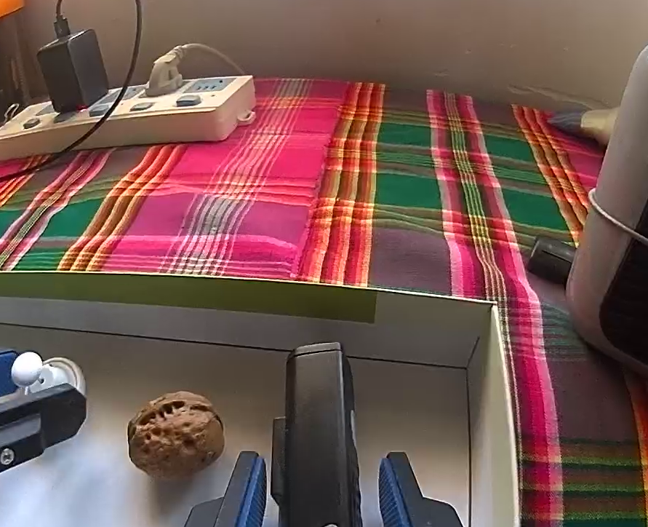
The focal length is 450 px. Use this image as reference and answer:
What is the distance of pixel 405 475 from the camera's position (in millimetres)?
97

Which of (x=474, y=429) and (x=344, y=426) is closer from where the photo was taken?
(x=344, y=426)

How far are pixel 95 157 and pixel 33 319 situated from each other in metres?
0.176

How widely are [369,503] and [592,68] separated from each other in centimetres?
41.5

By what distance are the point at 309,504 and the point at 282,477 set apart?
1.4 centimetres

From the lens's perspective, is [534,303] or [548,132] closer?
[534,303]

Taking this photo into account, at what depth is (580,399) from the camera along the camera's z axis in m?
0.143

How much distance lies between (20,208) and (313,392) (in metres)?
0.266

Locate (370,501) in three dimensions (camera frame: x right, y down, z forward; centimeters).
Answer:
(1.4, 6.9, 11.8)

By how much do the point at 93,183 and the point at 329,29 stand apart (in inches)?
10.18

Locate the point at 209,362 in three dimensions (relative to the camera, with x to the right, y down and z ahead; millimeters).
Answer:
(-41, 35, 156)

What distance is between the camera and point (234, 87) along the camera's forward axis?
1.027 ft

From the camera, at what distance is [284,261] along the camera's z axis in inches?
7.84

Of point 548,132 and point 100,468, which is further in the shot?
point 548,132

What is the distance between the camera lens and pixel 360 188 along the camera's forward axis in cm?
24.9

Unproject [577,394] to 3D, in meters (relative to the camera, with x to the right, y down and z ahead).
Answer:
(0.096, 0.045, 0.145)

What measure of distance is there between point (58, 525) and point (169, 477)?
48 millimetres

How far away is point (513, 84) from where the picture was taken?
0.375 meters

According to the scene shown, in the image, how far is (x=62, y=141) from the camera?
31.6 centimetres

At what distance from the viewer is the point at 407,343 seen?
145 millimetres

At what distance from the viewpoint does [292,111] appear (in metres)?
0.336

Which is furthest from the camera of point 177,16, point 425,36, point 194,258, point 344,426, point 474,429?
point 177,16

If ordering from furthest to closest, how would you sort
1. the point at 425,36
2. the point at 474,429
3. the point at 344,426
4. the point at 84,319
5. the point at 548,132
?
the point at 425,36
the point at 548,132
the point at 84,319
the point at 474,429
the point at 344,426
